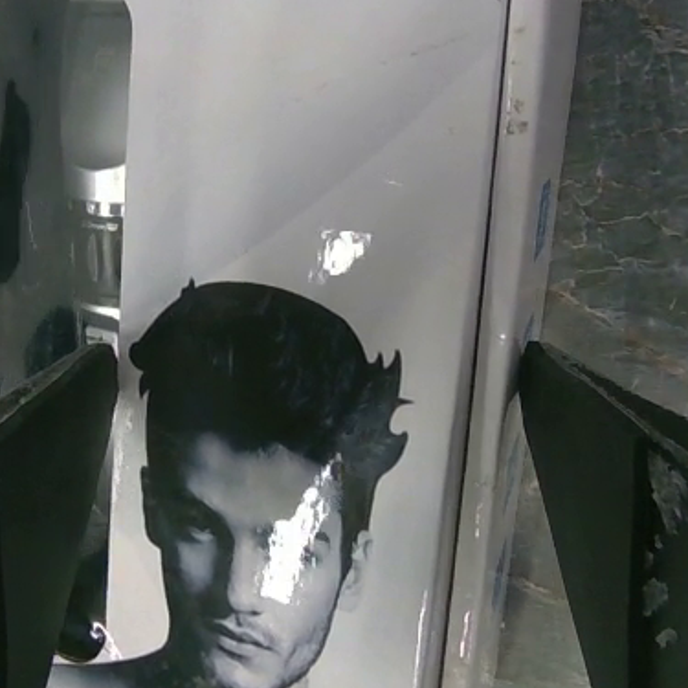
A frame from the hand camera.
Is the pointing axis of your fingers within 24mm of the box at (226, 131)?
no
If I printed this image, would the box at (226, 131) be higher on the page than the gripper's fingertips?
yes
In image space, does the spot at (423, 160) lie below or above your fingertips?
above
